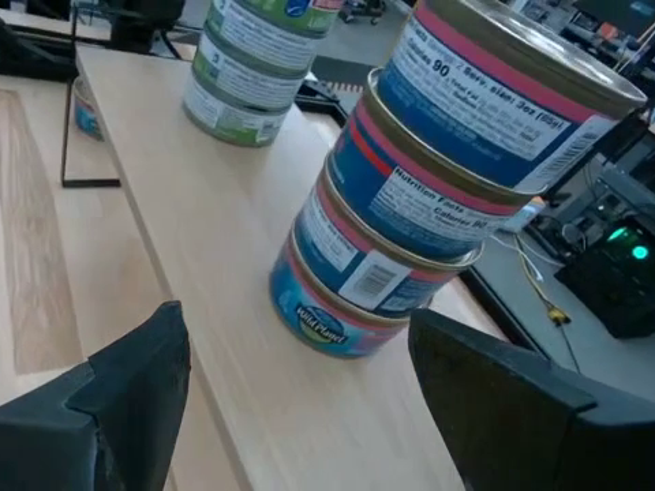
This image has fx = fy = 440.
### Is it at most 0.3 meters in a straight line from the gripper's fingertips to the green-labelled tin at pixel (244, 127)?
yep

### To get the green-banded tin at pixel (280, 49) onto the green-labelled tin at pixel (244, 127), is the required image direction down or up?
down

